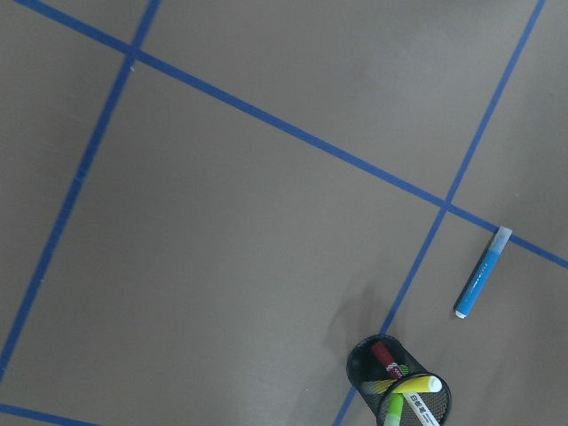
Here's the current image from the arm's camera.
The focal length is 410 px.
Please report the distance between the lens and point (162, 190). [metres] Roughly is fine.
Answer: roughly 0.44 meters
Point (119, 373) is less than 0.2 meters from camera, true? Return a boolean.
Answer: false
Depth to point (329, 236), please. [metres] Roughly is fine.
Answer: roughly 0.49 meters
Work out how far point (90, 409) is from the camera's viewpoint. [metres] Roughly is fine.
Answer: roughly 0.46 meters
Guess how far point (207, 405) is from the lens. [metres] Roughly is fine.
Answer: roughly 0.49 meters
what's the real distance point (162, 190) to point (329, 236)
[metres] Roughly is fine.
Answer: roughly 0.20 meters
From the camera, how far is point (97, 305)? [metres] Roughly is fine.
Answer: roughly 0.44 meters
